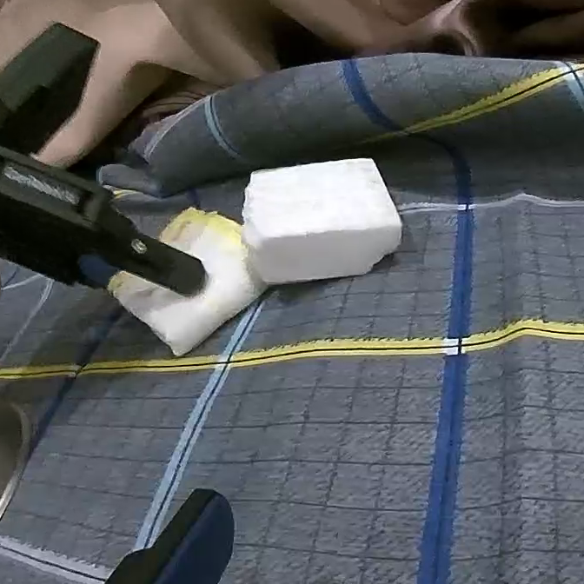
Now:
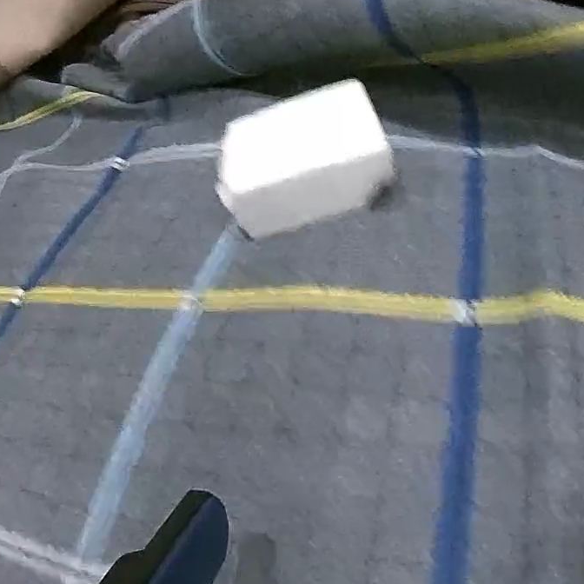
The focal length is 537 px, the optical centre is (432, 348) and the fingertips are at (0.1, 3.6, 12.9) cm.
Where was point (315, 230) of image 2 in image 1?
[327, 295]
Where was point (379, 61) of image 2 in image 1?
[370, 137]
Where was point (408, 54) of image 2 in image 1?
[395, 128]
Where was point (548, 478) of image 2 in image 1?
[523, 479]
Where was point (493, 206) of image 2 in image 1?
[480, 253]
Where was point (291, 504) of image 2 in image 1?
[303, 519]
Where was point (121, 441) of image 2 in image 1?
[164, 481]
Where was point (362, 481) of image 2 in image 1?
[363, 495]
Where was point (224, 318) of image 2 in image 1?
[250, 374]
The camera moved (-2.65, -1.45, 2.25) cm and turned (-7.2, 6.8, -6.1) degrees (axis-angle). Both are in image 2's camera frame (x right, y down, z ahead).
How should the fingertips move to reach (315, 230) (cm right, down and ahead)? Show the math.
In image 1: (327, 295)
Lens distortion: small
Without the rotation = (327, 295) rotated by (7.2, -6.8, 6.1) degrees = (266, 208)
Disparity in x = 266 - 315 = -49 px
Pixels from centre = 266 - 432 = -166 px
Depth = (focal length * move right - pixels from centre * move ahead) / disparity = (537 * (-2.65) - (-166) * 2.25) / (-49) = (-1423.05 - (-373.5)) / (-49) = -1049.55 / (-49) = 21.4 cm
Right of the camera ≈ -4.8 cm
Down from the camera ≈ -4.8 cm
Offset = (right, down, depth) - fingertips = (-4.8, -4.8, 21.4) - (0.1, 3.6, 12.9) = (-4.9, -8.4, 8.5) cm
Between the fingers? no
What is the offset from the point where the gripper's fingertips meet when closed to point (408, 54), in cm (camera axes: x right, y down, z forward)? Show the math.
In image 1: (395, 128)
Lens distortion: noticeable, but triangulation still works here
Without the rotation = (395, 128) rotated by (7.2, -6.8, 6.1) degrees = (355, 34)
Disparity in x = 355 - 408 = -53 px
Pixels from centre = 355 - 432 = -77 px
Depth = (focal length * move right - pixels from centre * move ahead) / disparity = (537 * (-2.65) - (-77) * 2.25) / (-53) = (-1423.05 - (-173.25)) / (-53) = -1249.8 / (-53) = 23.6 cm
Right of the camera ≈ -1.2 cm
Down from the camera ≈ -14.5 cm
Offset = (right, down, depth) - fingertips = (-1.2, -14.5, 23.6) - (0.1, 3.6, 12.9) = (-1.3, -18.1, 10.7) cm
Between the fingers? no
